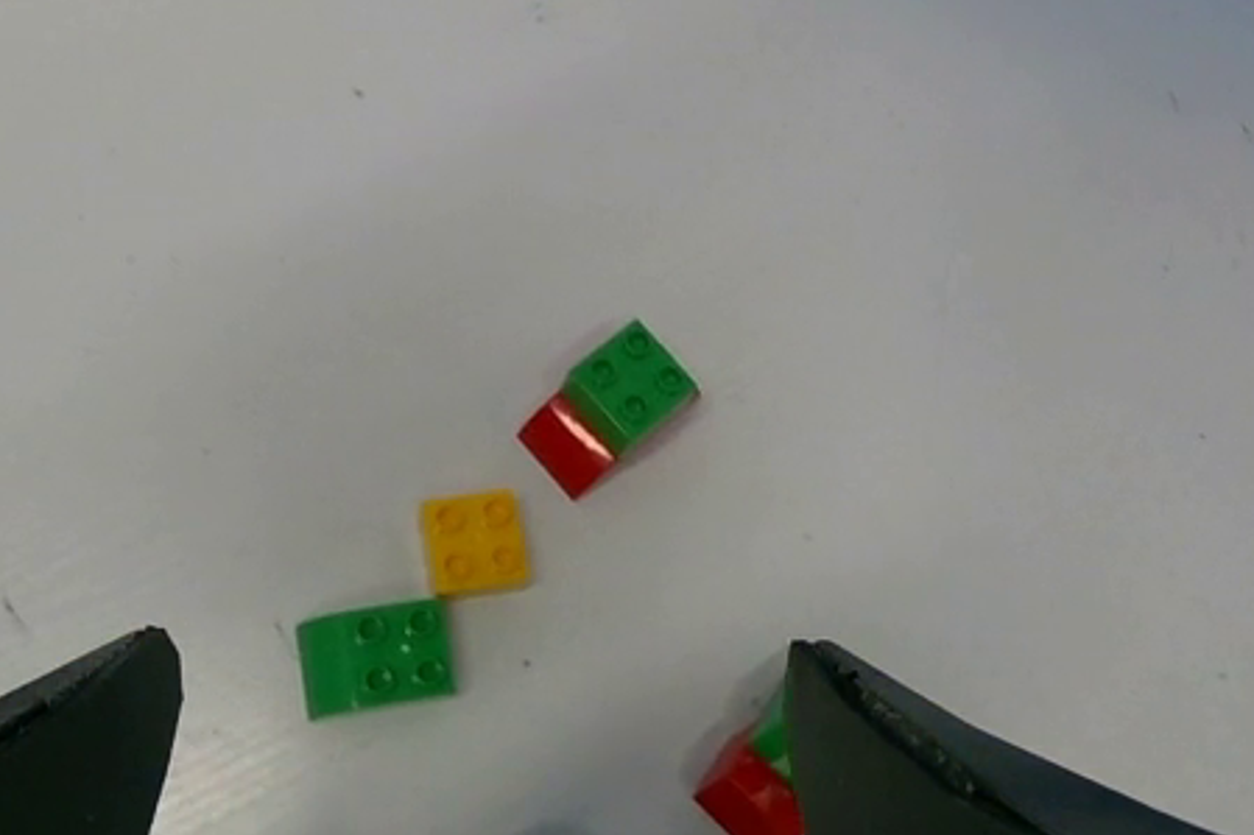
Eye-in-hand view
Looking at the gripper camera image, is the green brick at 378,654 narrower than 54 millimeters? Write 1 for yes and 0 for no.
1

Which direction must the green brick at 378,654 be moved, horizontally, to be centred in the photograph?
Right

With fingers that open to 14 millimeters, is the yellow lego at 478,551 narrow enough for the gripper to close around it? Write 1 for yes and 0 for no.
0

